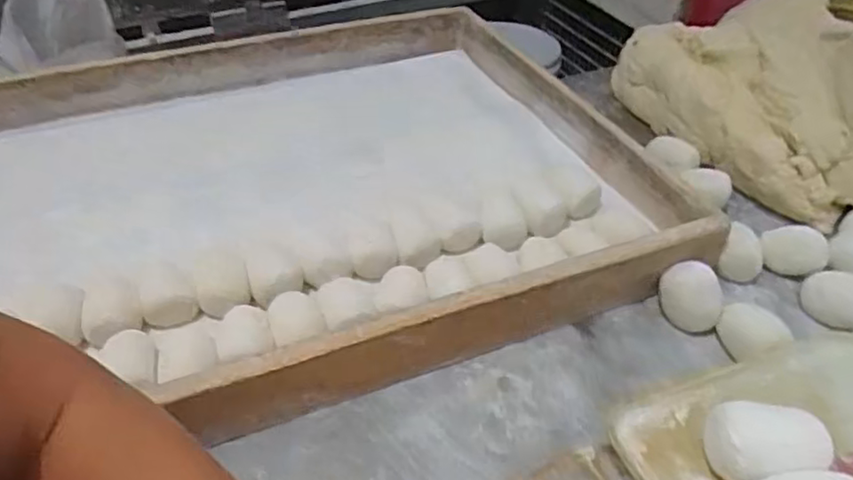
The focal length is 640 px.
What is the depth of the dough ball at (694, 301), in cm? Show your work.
Opposite edges: (691, 260), (692, 334)
Real size ≈ 7.0 cm
Apparent size = sqrt((692 - 691)^2 + (334 - 260)^2) = 74 px
Distance from the camera = focal length * real size / apparent size = 640 * 7.0 / 74 = 60.5 cm
